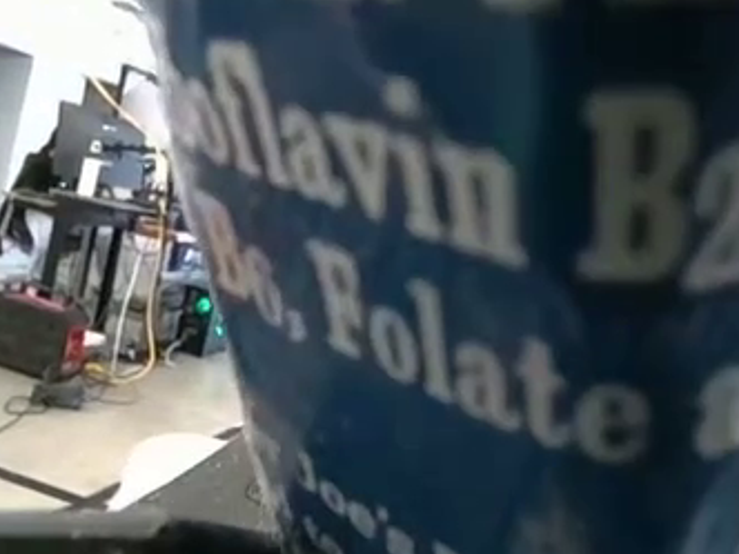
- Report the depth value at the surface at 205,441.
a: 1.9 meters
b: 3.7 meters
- a: 1.9 meters
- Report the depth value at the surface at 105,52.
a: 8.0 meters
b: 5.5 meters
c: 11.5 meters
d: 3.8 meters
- b: 5.5 meters
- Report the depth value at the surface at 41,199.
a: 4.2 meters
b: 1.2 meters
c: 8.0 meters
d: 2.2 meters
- a: 4.2 meters
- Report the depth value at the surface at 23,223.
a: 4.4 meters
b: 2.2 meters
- a: 4.4 meters
